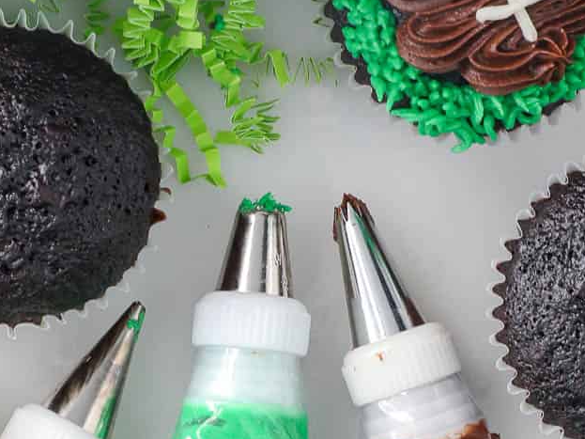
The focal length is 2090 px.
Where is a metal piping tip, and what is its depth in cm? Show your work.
Location: (370, 277)
Edges: (343, 195), (388, 335)
Apparent size = √((388 - 343)² + (335 - 195)²) = 147 px
Physical size ≈ 3.4 cm
Depth = focal length · physical size / apparent size = 2090 · 3.4 / 147 = 48.3 cm
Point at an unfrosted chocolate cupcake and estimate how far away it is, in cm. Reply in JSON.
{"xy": [8, 176], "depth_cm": 45.3}
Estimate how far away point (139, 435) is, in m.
0.509
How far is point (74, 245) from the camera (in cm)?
46.0
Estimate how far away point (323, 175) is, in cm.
50.9
